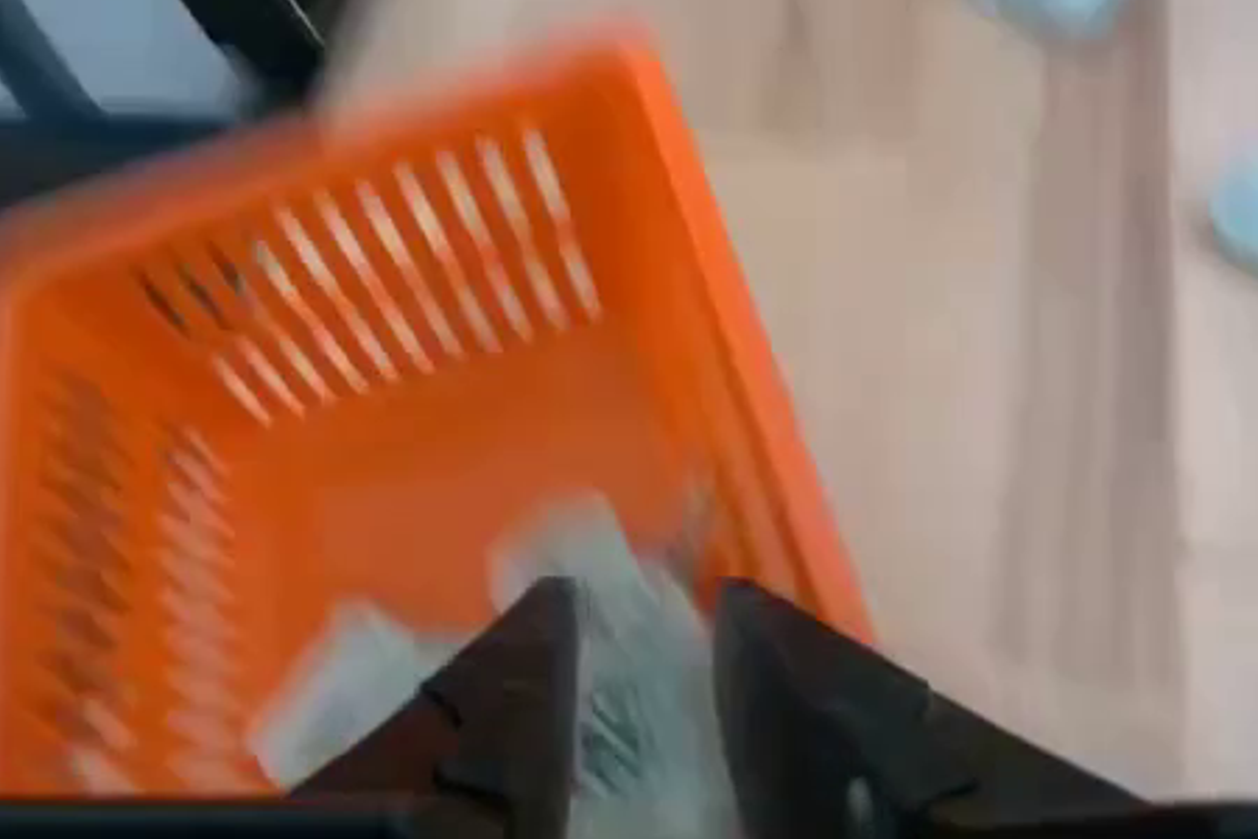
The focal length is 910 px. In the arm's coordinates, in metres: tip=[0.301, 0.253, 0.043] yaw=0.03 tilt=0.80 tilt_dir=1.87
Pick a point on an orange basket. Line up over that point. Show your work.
Orange basket: pixel (334, 339)
Spot straight below the gripper: (685, 670)
Gap right in the picture: about -0.060 m
Gap up in the picture: about 0.063 m
Picture right, in the arm's axes = (cos(yaw), sin(yaw)) = (cos(0.03), sin(0.03)) = (1.000, 0.030)
Picture up, in the arm's axes = (-sin(yaw), cos(yaw)) = (-0.030, 1.000)
Move = gap right * picture right + gap up * picture up = -0.060 * (1.000, 0.030) + 0.063 * (-0.030, 1.000) = (-0.062, 0.061) m
Goal = tip + move = (0.301, 0.253) + (-0.062, 0.061) = (0.239, 0.314) m
Distance to move = sqrt((-0.062)^2 + 0.061^2) = 0.087 m
Lined up already (within 0.02 m)? 0.087 >= 0.02, so no
